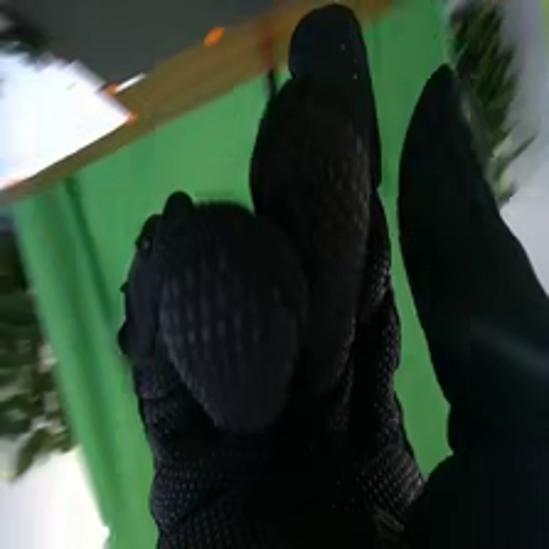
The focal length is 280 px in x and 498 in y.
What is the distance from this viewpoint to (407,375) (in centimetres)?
124.3

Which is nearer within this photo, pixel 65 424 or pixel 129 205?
pixel 129 205

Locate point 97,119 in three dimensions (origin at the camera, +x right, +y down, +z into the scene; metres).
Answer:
(-0.209, -0.103, 0.327)

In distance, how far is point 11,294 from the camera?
2.517 m

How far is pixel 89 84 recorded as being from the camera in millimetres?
271

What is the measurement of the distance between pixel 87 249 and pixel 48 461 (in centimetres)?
255.3

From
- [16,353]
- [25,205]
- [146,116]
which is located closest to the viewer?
[146,116]

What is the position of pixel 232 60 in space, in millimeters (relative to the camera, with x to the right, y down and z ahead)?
(-54, -156, 360)

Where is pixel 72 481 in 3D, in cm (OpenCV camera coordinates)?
(-230.8, 133.1, 316.6)

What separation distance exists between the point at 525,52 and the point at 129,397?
120.14 inches

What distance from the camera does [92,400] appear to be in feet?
4.230

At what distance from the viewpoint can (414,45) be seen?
1.161 m

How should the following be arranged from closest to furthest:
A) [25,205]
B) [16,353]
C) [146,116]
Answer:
[146,116], [25,205], [16,353]

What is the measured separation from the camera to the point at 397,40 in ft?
3.776

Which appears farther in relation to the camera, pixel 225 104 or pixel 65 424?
pixel 65 424

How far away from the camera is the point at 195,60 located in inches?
12.54

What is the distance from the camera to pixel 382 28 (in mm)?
1142

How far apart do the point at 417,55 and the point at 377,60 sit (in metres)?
0.177

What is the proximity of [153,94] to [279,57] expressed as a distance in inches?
7.14

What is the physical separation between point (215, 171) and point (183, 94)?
2.925ft

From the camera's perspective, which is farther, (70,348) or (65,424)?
(65,424)

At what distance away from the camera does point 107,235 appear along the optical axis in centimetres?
126.7

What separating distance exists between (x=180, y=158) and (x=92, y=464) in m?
0.904
